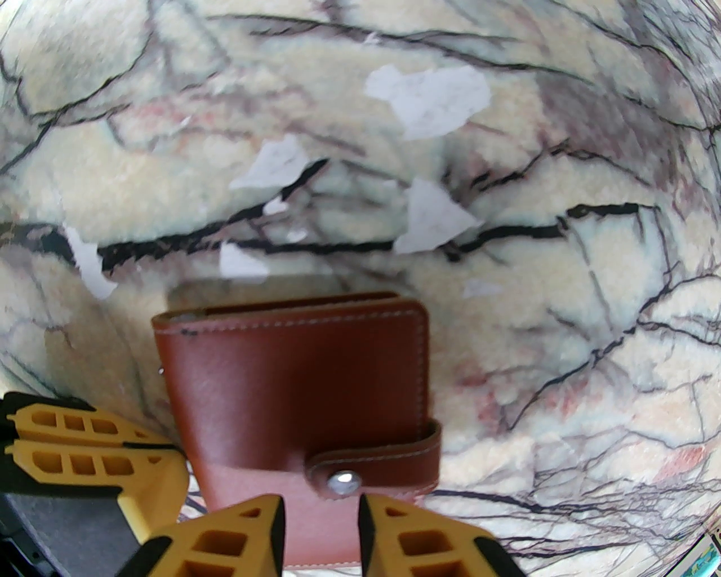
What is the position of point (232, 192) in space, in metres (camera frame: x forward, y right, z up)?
(0.103, -0.026, 0.028)

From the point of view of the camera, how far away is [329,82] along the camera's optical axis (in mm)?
94

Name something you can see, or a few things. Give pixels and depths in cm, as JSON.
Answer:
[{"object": "card holder", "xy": [304, 389], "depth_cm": 9.8}]

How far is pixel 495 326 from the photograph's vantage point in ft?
0.348

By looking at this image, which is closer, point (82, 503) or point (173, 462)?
point (82, 503)

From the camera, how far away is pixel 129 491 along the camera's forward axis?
81 millimetres

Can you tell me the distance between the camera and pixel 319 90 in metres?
0.095

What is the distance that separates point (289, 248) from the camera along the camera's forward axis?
0.106 m

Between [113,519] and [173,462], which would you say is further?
[173,462]

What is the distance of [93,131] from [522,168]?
0.138 meters

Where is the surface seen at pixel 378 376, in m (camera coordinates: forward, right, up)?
(0.097, 0.014, -0.022)

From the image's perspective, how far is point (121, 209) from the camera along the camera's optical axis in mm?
106

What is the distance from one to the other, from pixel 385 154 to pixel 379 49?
0.108 feet

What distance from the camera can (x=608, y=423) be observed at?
0.111m

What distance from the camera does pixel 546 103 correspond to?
0.090 metres

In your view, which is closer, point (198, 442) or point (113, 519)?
point (113, 519)

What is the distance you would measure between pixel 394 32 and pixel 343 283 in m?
0.077

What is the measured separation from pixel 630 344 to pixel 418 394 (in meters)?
0.090
